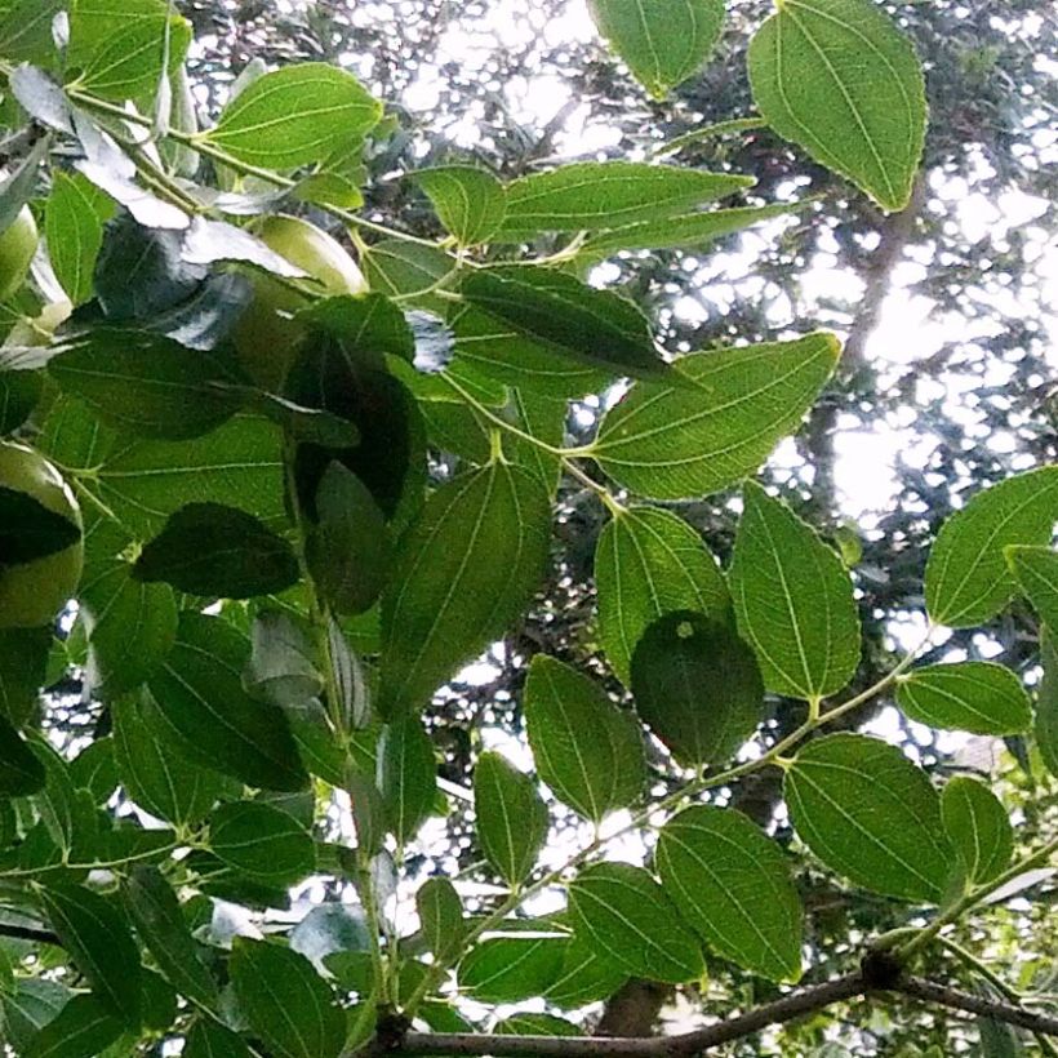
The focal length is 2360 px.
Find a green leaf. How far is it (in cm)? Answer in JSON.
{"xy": [461, 579], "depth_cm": 48.5}
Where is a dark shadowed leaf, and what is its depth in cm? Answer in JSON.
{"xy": [225, 707], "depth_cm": 52.7}
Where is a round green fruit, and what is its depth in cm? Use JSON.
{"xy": [279, 301], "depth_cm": 45.8}
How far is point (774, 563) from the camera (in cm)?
49.9
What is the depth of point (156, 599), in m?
0.522
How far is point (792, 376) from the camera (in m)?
0.488
